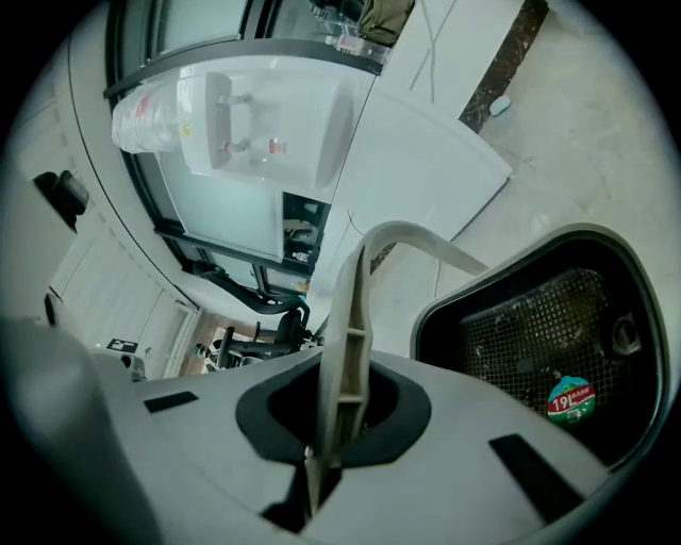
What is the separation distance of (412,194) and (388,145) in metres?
0.13

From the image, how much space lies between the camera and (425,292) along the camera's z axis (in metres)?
0.55

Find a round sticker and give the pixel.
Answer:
(569, 396)

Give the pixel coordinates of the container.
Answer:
[532,330]

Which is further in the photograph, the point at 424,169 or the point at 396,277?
the point at 396,277

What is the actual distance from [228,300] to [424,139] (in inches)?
109.18

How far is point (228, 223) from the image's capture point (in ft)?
4.45

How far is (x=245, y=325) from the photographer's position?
2894 mm

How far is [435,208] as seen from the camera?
370 mm

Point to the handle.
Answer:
(347, 340)

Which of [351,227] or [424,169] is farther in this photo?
[351,227]

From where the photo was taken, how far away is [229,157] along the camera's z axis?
319mm

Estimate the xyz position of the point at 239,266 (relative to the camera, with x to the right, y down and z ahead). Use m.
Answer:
(-1.344, -0.056, 1.932)

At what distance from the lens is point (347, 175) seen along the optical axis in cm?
33.8

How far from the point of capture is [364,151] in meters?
0.29

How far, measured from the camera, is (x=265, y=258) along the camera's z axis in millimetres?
1676

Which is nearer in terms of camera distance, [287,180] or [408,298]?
[287,180]

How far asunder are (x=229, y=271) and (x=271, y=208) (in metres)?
1.49

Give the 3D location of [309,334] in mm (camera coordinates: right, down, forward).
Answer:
(-225, 452, 1079)

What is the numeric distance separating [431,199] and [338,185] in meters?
0.23
